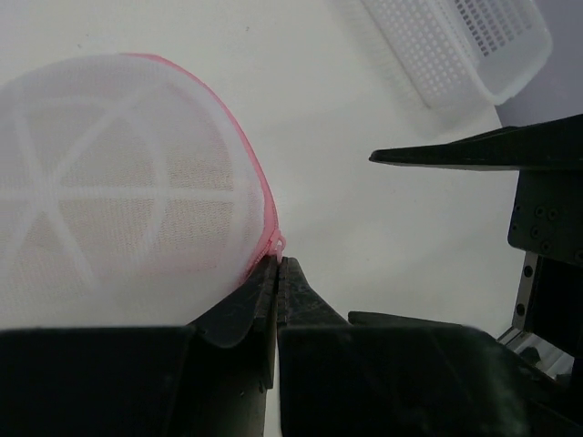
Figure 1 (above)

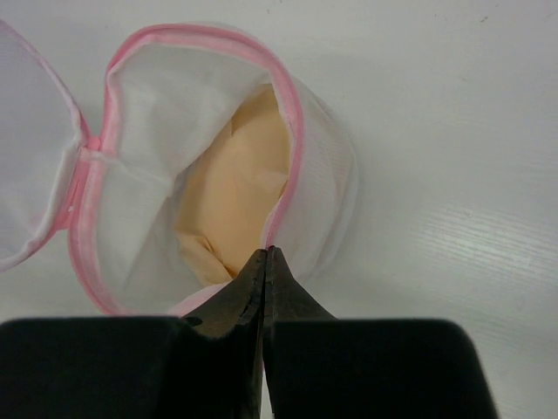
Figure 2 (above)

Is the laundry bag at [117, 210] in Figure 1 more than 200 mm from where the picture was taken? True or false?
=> True.
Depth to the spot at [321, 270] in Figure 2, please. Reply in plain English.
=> The camera is 286 mm from the spot at [321, 270] in Figure 2.
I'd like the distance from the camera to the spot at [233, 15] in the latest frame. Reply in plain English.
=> The camera is 329 mm from the spot at [233, 15] in the latest frame.
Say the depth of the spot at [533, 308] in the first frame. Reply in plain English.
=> It's 173 mm away.
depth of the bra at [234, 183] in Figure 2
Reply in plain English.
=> 208 mm, roughly.
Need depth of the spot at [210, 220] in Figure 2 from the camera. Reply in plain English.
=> Estimated at 216 mm.
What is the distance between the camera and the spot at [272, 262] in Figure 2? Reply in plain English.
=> Its depth is about 124 mm.
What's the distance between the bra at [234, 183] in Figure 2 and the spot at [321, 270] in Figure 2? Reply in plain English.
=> Roughly 119 mm in a straight line.
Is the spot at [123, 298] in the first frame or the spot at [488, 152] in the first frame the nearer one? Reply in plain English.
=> The spot at [488, 152] in the first frame is in front.
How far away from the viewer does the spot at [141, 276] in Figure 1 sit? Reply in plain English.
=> 280 mm or so.
